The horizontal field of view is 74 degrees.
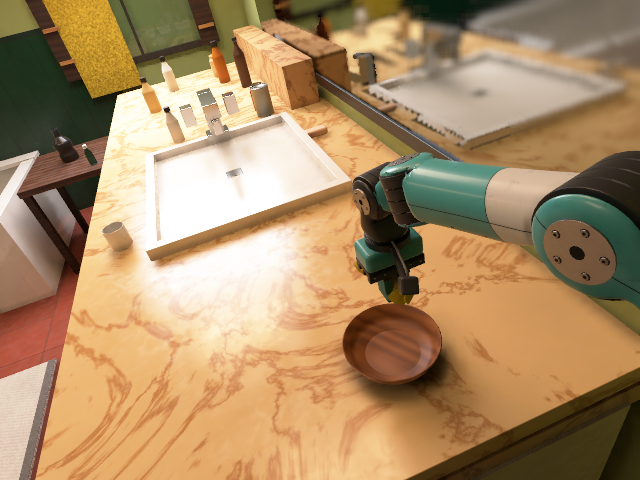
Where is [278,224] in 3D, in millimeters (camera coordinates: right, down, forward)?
(-127, -47, 1300)

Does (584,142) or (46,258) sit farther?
(46,258)

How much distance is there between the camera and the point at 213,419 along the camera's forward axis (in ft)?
2.637

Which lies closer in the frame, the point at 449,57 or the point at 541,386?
the point at 541,386

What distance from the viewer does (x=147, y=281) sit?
1193mm

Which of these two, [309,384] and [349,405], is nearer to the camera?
[349,405]

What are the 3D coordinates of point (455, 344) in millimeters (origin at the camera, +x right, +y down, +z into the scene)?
(266, 205, 835)

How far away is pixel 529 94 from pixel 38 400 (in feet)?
7.868

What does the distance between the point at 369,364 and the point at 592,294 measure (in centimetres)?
55.2

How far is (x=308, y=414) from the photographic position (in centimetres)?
77.5

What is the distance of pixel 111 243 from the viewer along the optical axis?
4.353ft

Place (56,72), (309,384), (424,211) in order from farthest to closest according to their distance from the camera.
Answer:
(56,72)
(309,384)
(424,211)

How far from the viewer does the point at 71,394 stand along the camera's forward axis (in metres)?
0.918

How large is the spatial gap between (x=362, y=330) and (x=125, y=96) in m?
2.814

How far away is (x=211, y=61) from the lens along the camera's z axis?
2.843 m

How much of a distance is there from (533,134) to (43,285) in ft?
9.622

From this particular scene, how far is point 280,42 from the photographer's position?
241.8cm

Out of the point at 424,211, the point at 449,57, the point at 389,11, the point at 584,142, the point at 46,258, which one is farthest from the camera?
the point at 46,258

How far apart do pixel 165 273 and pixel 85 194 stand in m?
2.980

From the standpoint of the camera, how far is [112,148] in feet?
7.058

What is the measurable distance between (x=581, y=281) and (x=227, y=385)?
711 mm

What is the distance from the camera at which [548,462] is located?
78.3cm

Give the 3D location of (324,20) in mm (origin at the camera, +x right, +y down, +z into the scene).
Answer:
(18, -879, 1704)
